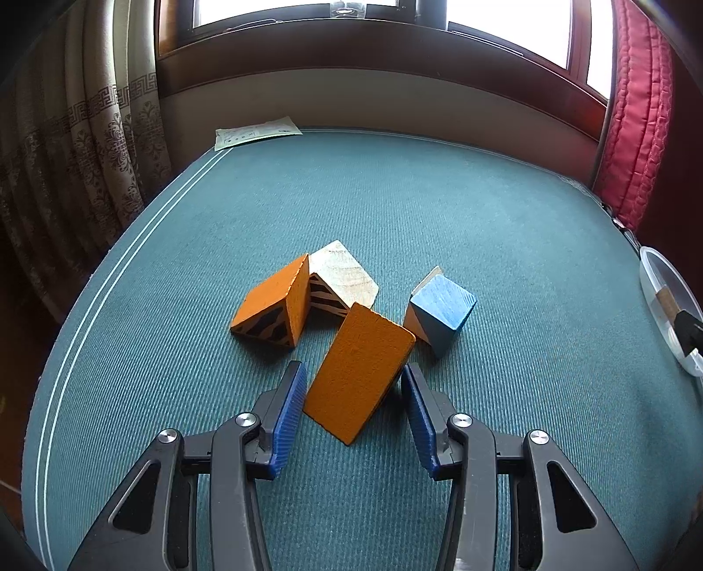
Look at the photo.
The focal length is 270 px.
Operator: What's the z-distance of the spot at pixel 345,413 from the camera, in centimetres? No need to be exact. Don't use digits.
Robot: eleven centimetres
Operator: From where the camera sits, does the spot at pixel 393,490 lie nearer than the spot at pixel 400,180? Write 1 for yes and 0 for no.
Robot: 1
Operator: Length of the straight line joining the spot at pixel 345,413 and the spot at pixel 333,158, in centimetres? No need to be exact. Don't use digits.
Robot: thirty-one centimetres
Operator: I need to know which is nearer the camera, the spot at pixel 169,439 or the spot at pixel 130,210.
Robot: the spot at pixel 169,439
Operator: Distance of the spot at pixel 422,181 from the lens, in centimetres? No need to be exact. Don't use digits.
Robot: twenty-eight centimetres
